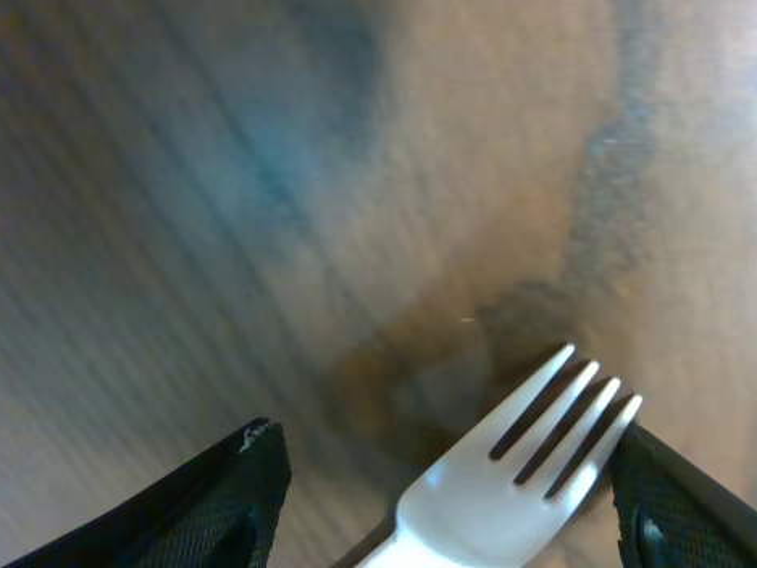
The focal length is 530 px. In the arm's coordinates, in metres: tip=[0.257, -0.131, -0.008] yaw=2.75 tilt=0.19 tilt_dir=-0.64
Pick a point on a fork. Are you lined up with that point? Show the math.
Fork: at (515, 470)
Spot straight below the gripper: (443, 467)
Offset right in the image ≈ 0.013 m
Offset up in the image ≈ 0.001 m
Image right, in the arm's axes = (cos(yaw), sin(yaw)) = (cos(2.75), sin(2.75)) = (-0.924, 0.382)
Image up, in the arm's axes = (-sin(yaw), cos(yaw)) = (-0.382, -0.924)
Move = offset right * image right + offset up * image up = 0.013 * (-0.924, 0.382) + 0.001 * (-0.382, -0.924) = (-0.012, 0.004) m
Target = tip + move = (0.257, -0.131) + (-0.012, 0.004) = (0.245, -0.127) m
Length of the move = sqrt((-0.012)^2 + 0.004^2) = 0.013 m
Lined up (within 0.02 m)? 0.013 < 0.02, so yes
